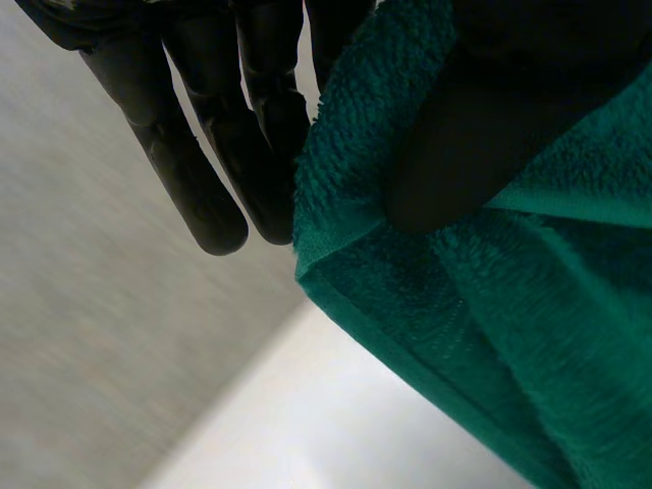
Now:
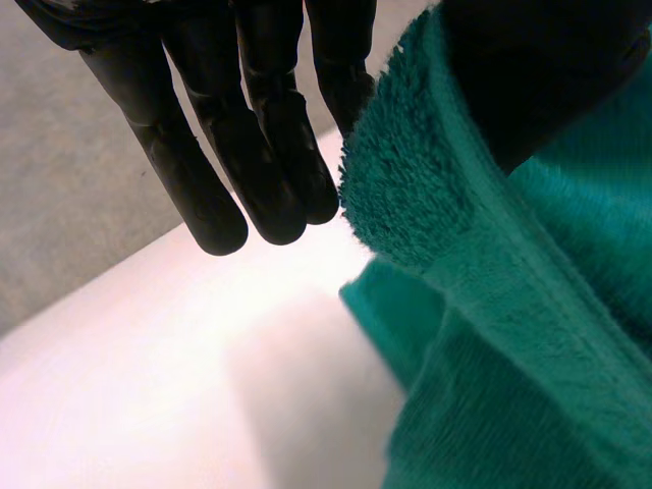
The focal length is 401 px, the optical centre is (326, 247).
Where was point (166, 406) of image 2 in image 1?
out of view
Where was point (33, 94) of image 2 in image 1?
[60, 297]
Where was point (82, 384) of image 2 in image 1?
out of view
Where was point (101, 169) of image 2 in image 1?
[138, 352]
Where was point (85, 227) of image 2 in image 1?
[131, 418]
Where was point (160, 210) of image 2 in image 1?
[205, 375]
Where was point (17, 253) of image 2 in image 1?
[64, 470]
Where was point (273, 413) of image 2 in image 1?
out of view
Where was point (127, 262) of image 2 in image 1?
[183, 445]
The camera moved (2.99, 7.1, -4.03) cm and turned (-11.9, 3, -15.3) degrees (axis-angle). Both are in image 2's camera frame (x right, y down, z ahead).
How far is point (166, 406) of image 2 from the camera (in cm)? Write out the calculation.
Same point in image 1: out of view, so can't triangulate
Estimated depth ≈ 30.1 cm
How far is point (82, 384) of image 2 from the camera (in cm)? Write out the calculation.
Same point in image 1: out of view, so can't triangulate
Estimated depth ≈ 38.4 cm
